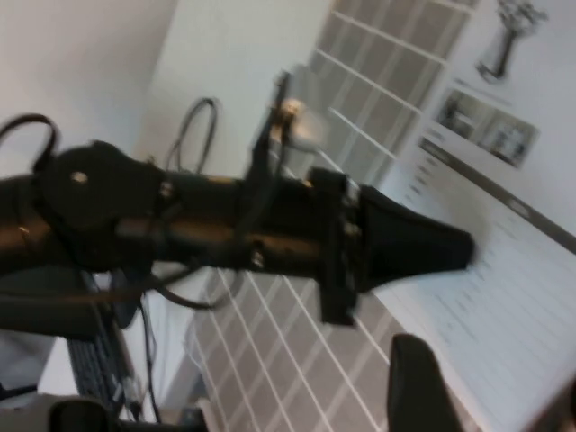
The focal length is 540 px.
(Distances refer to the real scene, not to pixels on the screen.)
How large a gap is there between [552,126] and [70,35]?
114.7cm

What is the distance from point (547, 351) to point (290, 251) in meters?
0.15

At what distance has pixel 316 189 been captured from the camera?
328 mm

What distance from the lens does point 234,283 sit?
2.013 ft

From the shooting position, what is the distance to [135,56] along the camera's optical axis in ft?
4.21

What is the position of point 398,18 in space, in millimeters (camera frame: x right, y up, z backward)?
(93, 174, -457)

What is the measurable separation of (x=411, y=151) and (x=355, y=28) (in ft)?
0.54

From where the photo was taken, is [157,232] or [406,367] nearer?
[406,367]

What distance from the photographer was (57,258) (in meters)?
0.33

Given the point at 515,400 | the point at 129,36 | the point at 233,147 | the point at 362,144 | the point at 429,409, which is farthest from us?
the point at 129,36

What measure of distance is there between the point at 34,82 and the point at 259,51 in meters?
0.72

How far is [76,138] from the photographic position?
1337 mm

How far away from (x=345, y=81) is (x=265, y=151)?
221mm

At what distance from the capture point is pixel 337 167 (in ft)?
1.60

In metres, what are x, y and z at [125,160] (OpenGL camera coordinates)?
(-0.096, 0.040, -0.329)

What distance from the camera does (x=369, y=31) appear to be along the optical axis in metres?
0.49

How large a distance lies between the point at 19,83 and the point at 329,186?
3.662 feet

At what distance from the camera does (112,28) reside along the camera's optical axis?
1229 millimetres

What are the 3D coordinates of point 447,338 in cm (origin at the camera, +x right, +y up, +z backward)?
(10.2, -7.0, -34.7)

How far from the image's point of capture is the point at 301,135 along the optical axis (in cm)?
30.0

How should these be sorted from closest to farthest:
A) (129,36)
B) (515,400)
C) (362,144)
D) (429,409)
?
(429,409), (515,400), (362,144), (129,36)

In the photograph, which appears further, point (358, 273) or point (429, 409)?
point (358, 273)

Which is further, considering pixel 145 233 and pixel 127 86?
pixel 127 86
